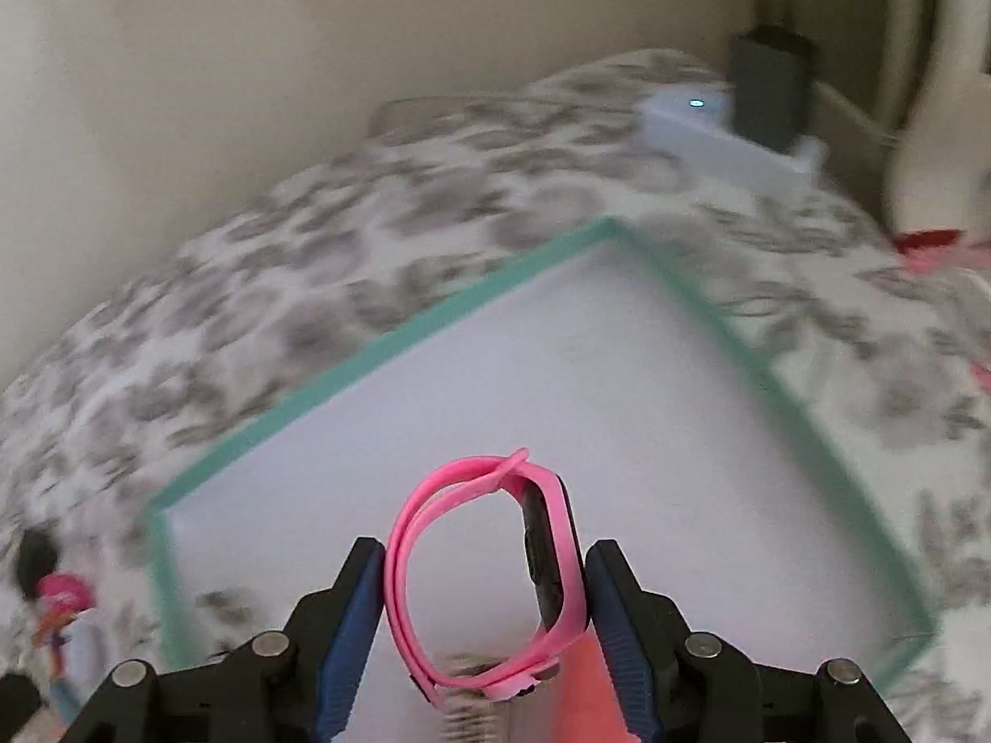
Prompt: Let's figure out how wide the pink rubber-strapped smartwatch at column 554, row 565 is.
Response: 0.046 m

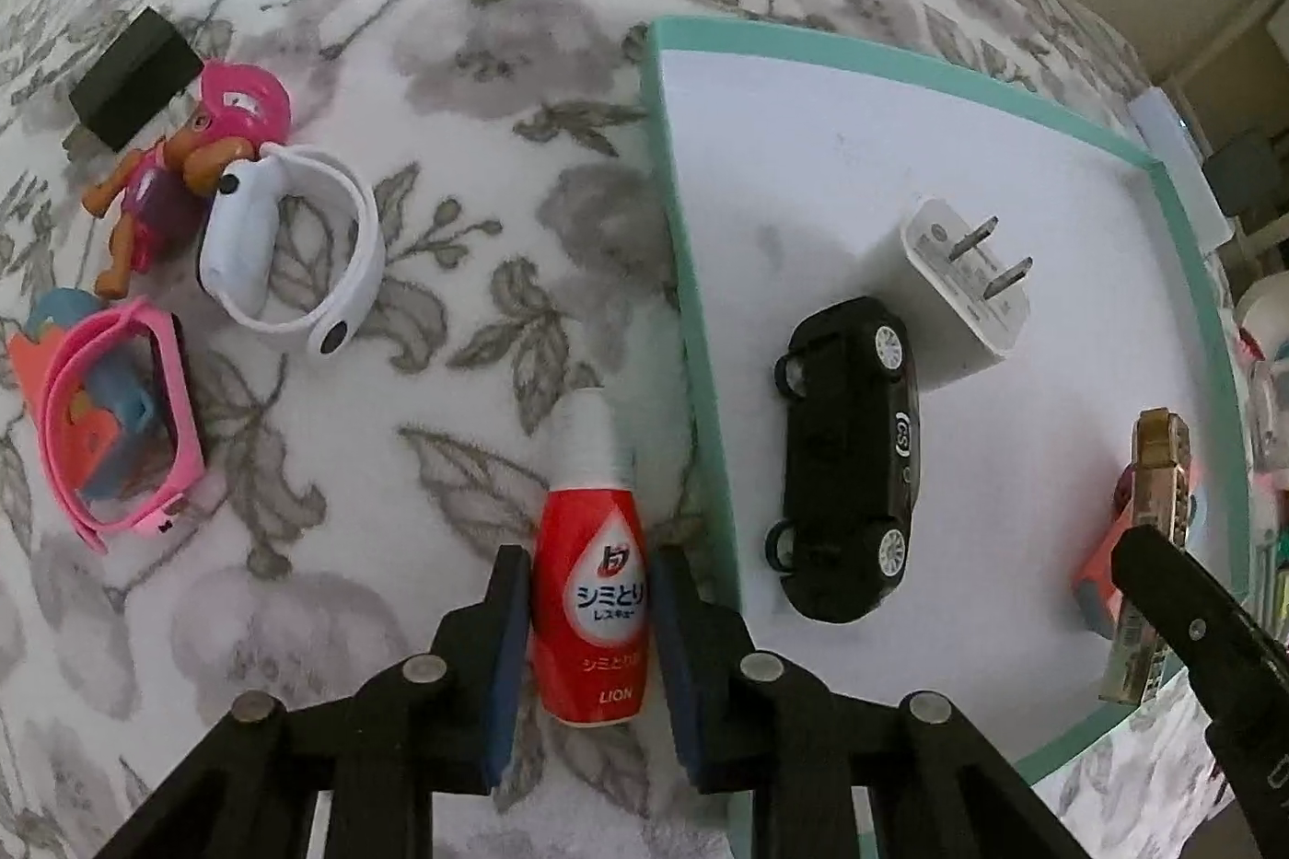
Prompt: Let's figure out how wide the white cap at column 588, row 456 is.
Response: 0.016 m

